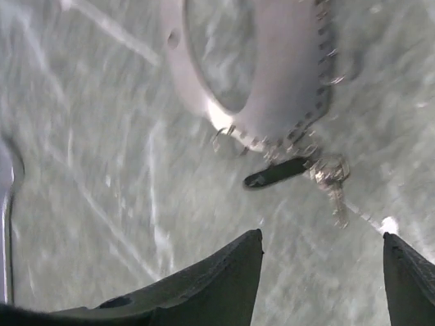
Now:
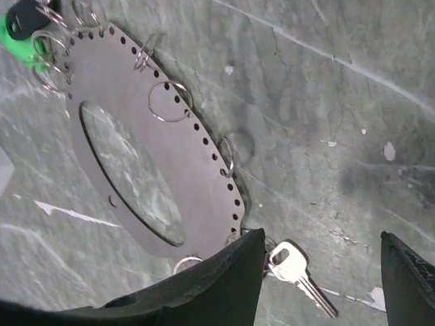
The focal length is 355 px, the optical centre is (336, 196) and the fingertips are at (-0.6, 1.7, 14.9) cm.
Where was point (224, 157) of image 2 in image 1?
[331, 67]
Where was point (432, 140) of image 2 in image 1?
out of view
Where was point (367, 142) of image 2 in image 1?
out of view
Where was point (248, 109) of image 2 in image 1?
[372, 46]
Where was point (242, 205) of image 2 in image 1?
[321, 110]
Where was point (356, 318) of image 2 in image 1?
[360, 234]
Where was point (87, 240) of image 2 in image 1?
[104, 57]
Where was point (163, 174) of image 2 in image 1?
[256, 47]
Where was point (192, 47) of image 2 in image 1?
out of view
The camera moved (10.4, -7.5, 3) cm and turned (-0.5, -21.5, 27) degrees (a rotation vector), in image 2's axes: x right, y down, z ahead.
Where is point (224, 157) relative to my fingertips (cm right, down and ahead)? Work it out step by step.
Match in image 1: (331, 67)
Lens distortion: small
Corrected for the turn = (331, 67) rotated by (0.5, 21.5, -27) degrees = (401, 44)
Parallax in x = 401 - 224 = 177 px
Pixels from centre = 401 - 336 = 65 px
Depth = (focal length * move right - pixels from centre * move ahead) / parallax = (355 * 10.4 - 65 * 3) / 177 = (3692 - 195) / 177 = 3497 / 177 = 19.8 cm
Right of the camera = (x - centre x) * depth / focal length = (224 - 336) * 19.8 / 355 = -6.2 cm
Down from the camera = (y - centre y) * depth / focal length = (157 - 196) * 19.8 / 355 = -2.2 cm
From the fingertips = (right, down, depth) - fingertips = (-6.2, -2.2, 19.8) - (-0.6, 1.7, 14.9) = (-5.6, -3.9, 4.9) cm
Between the fingers? no
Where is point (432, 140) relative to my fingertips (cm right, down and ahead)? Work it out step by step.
Match in image 1: out of view, so can't triangulate
Depth by eye ≈ 15.4 cm
Right of the camera = (x - centre x) * depth / focal length = (432 - 336) * 15.4 / 355 = 4.2 cm
Down from the camera = (y - centre y) * depth / focal length = (140 - 196) * 15.4 / 355 = -2.4 cm
From the fingertips = (right, down, depth) - fingertips = (4.2, -2.4, 15.4) - (-0.6, 1.7, 14.9) = (4.8, -4.1, 0.5) cm
Between the fingers? no
